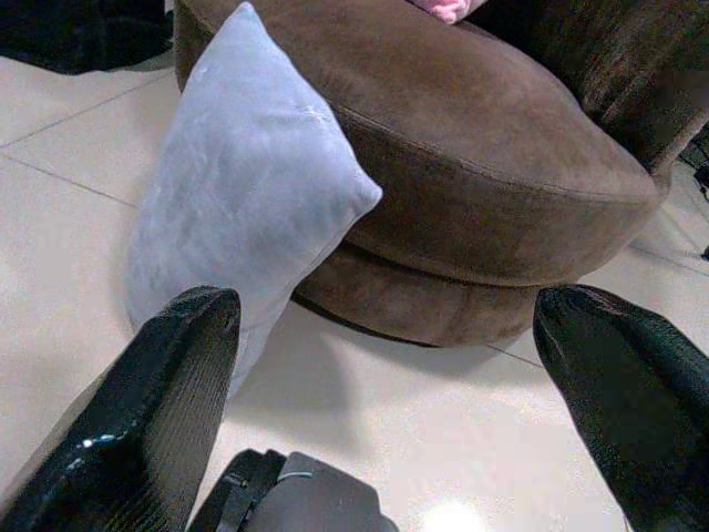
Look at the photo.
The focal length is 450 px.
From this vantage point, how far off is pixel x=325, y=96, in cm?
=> 47.0 centimeters
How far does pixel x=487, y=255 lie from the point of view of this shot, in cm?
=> 53.7 centimeters
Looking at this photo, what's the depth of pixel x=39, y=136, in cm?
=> 87.3 centimeters
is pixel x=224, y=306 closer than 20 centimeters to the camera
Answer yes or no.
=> yes
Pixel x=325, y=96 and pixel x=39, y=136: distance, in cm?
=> 71.0 centimeters
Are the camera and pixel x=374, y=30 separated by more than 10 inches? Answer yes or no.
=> yes
